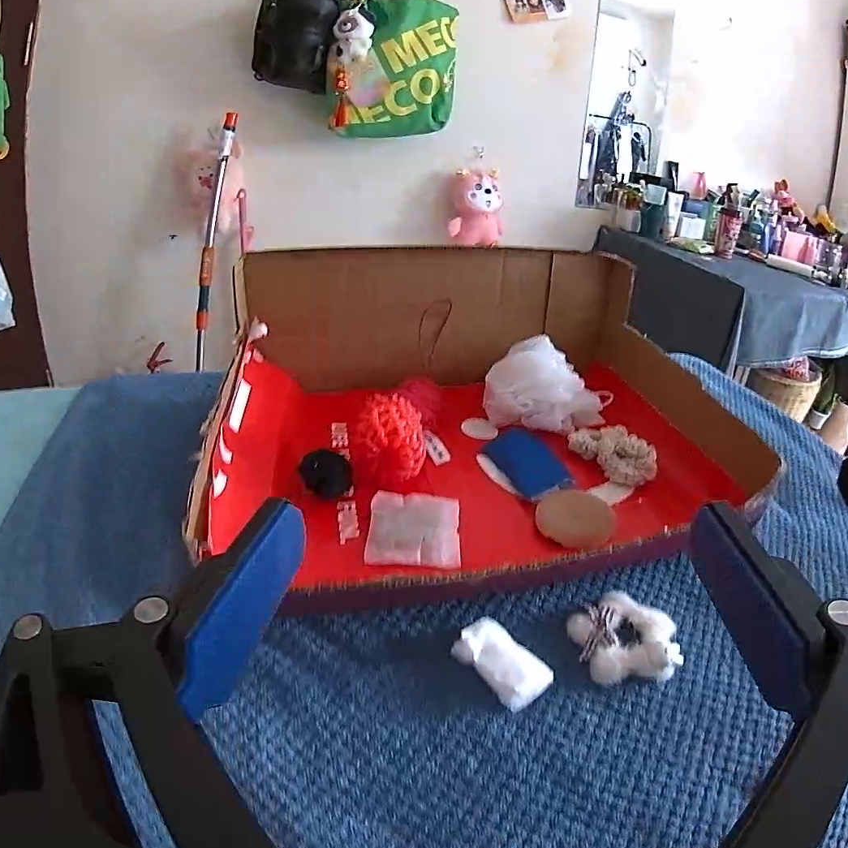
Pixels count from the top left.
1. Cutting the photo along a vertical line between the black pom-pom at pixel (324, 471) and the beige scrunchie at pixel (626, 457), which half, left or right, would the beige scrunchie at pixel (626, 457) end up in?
right
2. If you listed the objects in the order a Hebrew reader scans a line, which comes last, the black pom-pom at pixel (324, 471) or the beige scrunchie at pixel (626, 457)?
the black pom-pom
